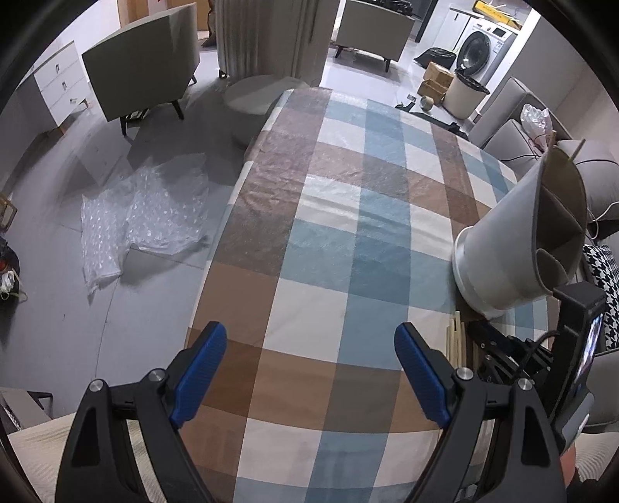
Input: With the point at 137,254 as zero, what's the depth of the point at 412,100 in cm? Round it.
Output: Around 51 cm
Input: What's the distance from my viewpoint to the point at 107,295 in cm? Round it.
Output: Around 48 cm
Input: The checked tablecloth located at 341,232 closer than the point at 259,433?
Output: Nope
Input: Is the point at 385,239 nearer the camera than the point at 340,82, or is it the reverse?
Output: The point at 385,239
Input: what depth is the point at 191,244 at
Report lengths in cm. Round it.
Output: Around 56 cm
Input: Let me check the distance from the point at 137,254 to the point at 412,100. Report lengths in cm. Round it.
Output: Around 149 cm
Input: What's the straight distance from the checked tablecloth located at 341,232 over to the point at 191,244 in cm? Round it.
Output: Around 46 cm
